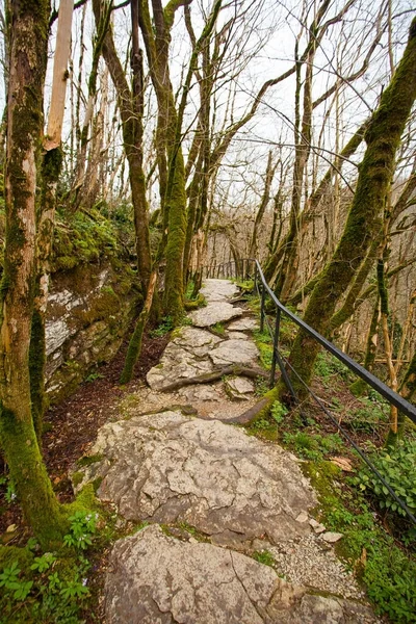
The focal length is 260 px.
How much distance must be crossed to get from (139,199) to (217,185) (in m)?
6.15

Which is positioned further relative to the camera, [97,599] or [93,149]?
[93,149]

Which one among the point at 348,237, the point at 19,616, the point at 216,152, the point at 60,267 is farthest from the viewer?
the point at 216,152

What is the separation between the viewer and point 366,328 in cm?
1182

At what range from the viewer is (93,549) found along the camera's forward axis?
1.54 m

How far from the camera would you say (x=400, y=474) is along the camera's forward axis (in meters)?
1.87

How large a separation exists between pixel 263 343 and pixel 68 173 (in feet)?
15.8

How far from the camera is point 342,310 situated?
446 cm

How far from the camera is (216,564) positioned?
146 cm

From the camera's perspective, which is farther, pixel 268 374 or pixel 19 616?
pixel 268 374

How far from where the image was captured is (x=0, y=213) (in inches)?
102

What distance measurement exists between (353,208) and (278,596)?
279 centimetres

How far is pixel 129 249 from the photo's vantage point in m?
5.74

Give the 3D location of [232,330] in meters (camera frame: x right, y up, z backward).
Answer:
(0.50, -0.37, -5.32)

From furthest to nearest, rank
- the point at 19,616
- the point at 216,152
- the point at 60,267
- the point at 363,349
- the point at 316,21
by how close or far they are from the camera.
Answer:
the point at 363,349 > the point at 216,152 > the point at 316,21 > the point at 60,267 > the point at 19,616

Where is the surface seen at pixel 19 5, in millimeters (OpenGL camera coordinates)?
(-830, 1347, -1151)

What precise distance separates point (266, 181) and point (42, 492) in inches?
362

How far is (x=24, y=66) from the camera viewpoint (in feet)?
3.85

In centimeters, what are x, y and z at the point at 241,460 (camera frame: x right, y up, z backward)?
(28, -122, -216)

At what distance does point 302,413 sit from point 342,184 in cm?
514

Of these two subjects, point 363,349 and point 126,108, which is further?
point 363,349

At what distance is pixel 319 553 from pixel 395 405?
1178 mm

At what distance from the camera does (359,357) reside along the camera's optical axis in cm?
834
